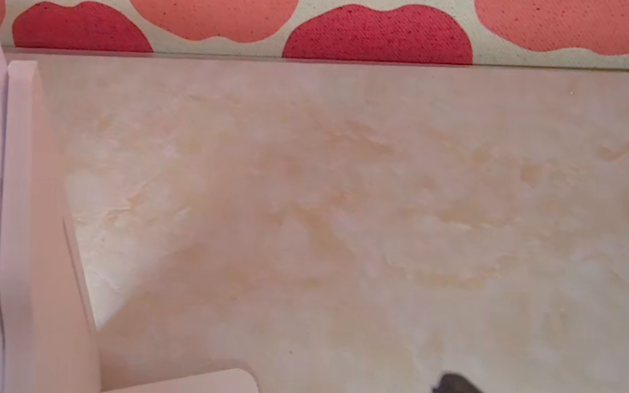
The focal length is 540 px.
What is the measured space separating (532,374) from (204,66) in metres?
0.367

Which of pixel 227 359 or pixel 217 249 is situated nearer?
pixel 227 359

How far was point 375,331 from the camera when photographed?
44.3 centimetres

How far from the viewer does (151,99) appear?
1.764ft

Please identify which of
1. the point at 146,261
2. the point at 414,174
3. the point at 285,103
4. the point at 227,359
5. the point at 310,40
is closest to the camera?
the point at 227,359

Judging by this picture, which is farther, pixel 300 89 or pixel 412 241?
pixel 300 89

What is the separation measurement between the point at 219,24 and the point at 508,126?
0.935 feet

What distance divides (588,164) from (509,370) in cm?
18.1

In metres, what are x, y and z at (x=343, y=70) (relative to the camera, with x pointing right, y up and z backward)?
(0.027, 0.120, -0.561)

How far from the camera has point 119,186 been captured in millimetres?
488

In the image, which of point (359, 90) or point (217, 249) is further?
point (359, 90)

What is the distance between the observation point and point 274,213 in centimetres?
48.3

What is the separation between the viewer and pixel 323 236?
47.6 centimetres

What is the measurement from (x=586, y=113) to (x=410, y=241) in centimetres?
19.6

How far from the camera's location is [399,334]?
444 millimetres

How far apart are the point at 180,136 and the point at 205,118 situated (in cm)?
3.2

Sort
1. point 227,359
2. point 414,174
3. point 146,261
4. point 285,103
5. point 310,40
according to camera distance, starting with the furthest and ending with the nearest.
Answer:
point 310,40 → point 285,103 → point 414,174 → point 146,261 → point 227,359

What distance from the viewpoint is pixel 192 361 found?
16.66 inches

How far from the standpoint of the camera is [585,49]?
0.575 metres

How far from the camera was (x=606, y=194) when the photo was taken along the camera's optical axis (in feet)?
1.661

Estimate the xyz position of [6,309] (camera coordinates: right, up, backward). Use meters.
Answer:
(-0.076, -0.027, -0.124)

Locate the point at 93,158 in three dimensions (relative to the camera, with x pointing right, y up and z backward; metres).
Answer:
(-0.217, 0.033, -0.503)

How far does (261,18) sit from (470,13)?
195mm
